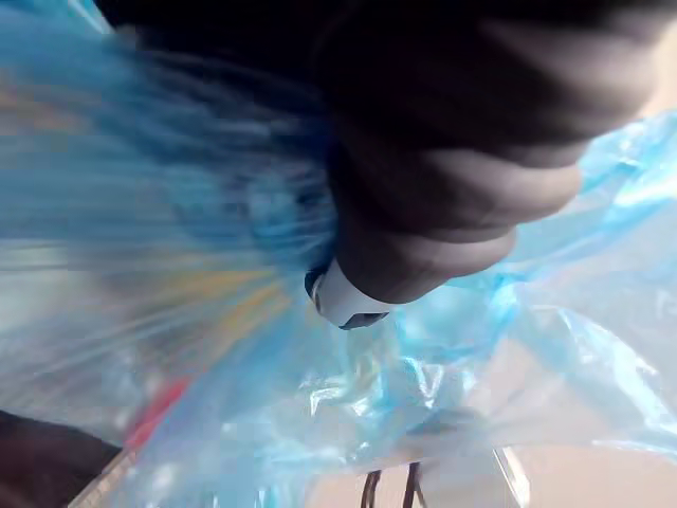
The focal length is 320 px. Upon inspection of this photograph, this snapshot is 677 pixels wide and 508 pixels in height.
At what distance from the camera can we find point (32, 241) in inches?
5.10

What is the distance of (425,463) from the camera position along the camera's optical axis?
0.175 metres

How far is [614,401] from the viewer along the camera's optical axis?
168mm

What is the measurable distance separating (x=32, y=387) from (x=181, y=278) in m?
0.073

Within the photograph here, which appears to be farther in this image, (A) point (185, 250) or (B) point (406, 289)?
(A) point (185, 250)

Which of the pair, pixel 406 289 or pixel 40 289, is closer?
pixel 406 289

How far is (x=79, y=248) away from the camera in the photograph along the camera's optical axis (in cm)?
16.8

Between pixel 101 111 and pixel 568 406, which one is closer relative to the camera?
pixel 101 111

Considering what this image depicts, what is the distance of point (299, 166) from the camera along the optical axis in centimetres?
11.1

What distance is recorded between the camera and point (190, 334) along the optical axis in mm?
142

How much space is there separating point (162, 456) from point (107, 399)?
0.037 metres

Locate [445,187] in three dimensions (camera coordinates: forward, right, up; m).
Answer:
(0.055, 0.017, 0.013)

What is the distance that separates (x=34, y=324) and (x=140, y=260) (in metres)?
0.043

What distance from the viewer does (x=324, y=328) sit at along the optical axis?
13.9 centimetres

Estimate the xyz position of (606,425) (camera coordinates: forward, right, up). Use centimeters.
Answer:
(17.4, 14.3, -8.9)

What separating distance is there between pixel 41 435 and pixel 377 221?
0.603 feet

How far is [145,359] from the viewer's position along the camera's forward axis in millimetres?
142

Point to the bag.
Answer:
[213,350]
